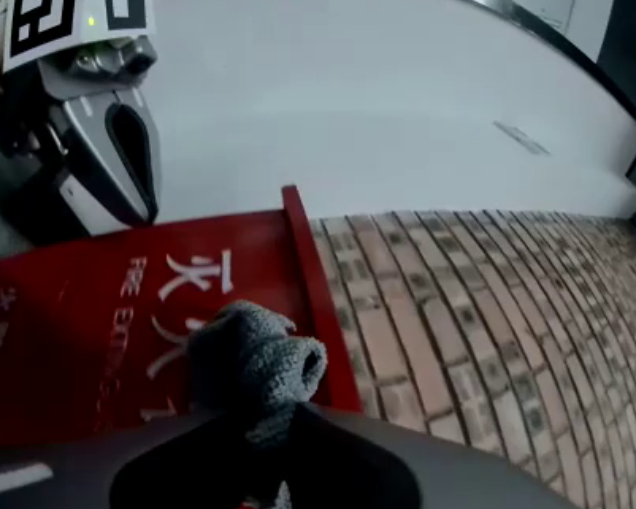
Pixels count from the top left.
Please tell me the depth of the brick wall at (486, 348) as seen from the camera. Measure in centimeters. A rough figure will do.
roughly 36 cm
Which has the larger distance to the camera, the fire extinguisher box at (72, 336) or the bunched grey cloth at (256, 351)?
the fire extinguisher box
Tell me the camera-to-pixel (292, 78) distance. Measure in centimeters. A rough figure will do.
roughly 43 cm
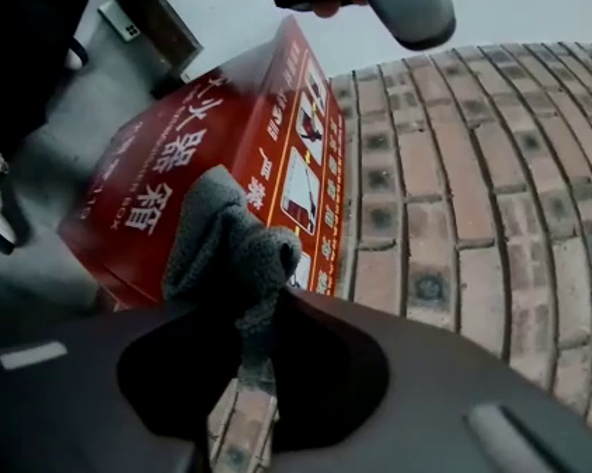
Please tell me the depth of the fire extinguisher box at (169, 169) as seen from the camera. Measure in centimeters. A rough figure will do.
roughly 16 cm
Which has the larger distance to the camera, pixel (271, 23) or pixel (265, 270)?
pixel (271, 23)
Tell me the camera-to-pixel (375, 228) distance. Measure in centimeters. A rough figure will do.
roughly 28 cm
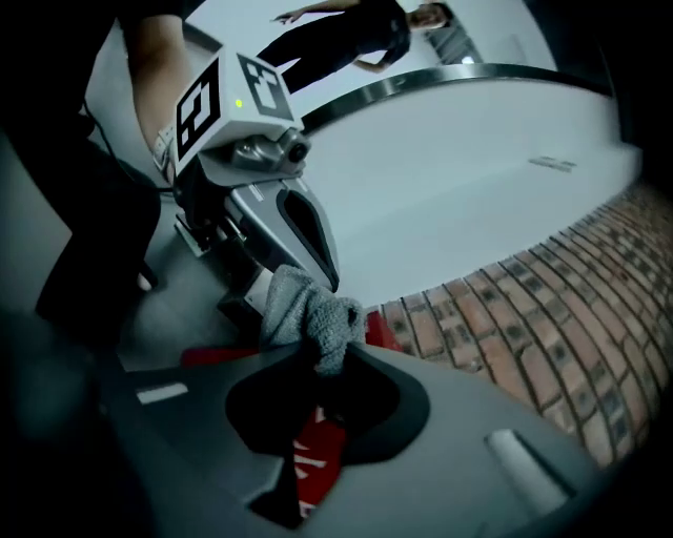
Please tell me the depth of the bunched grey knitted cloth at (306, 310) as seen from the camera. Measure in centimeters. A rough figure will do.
roughly 10 cm
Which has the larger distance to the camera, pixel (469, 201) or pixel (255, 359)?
pixel (469, 201)
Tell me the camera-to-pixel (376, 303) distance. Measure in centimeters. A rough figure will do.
roughly 45 cm
